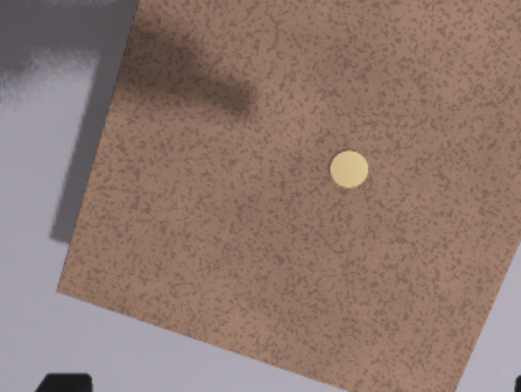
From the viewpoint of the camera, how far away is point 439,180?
35.1 centimetres

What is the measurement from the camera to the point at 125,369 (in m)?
0.475

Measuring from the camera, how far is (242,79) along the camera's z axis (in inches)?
13.76

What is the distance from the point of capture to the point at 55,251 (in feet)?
1.505

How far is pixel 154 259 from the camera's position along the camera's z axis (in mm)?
379

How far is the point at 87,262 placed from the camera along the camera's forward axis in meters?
0.384

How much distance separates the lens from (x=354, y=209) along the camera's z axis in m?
0.360

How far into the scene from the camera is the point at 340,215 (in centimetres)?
36.2
